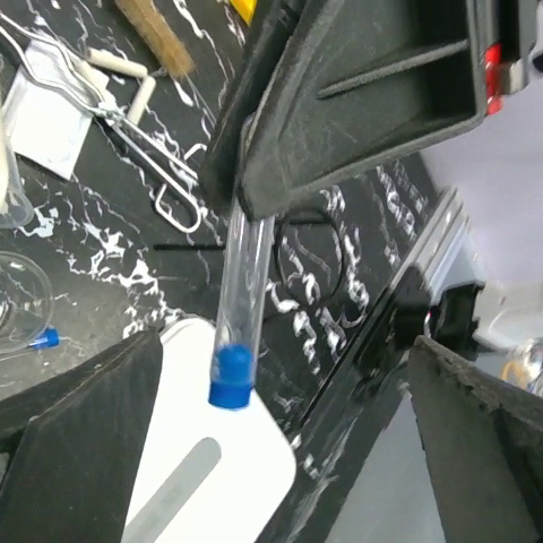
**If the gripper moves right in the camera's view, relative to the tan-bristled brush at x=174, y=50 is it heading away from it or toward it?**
away from it

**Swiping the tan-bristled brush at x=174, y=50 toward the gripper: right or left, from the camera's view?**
right

